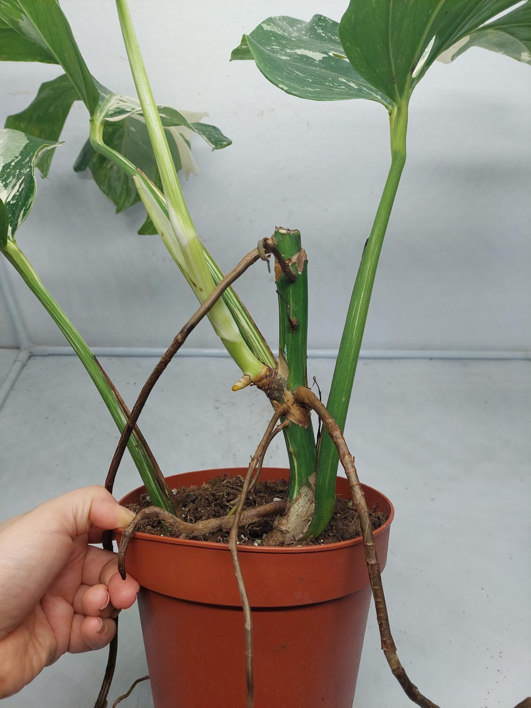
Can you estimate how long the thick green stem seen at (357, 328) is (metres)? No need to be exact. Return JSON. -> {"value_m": 0.20}
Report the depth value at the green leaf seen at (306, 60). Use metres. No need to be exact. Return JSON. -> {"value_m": 0.39}
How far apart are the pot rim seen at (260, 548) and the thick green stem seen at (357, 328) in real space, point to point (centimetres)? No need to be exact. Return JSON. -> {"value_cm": 11}
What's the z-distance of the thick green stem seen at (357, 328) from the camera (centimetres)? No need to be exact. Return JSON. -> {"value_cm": 35}
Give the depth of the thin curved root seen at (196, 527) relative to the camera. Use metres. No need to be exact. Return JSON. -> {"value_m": 0.36}
